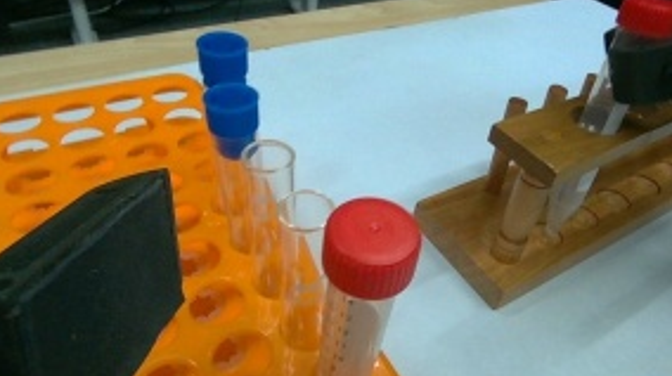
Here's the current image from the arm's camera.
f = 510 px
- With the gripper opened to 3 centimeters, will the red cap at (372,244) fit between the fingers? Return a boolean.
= True
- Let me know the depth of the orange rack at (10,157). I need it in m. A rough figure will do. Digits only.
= 0.22
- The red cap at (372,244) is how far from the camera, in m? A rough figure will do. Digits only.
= 0.10
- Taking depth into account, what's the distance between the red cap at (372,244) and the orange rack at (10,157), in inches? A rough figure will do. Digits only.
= 8
